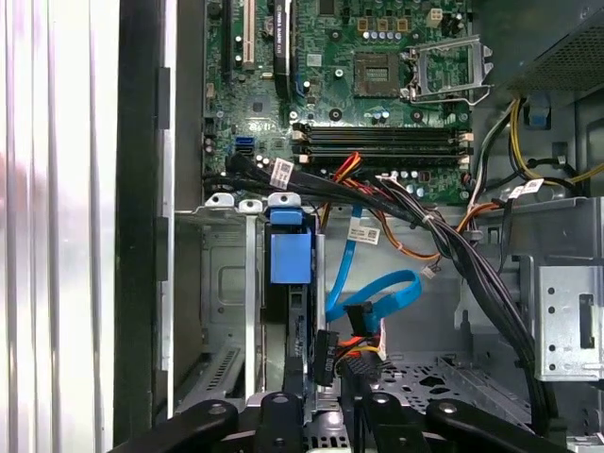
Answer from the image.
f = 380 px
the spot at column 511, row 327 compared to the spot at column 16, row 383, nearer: spot at column 511, row 327
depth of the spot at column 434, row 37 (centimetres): 34.7
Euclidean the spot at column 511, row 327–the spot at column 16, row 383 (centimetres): 42.6
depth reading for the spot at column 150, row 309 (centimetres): 18.0
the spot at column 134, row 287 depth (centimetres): 18.0
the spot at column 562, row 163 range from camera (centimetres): 35.3
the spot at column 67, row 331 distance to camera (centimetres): 35.4
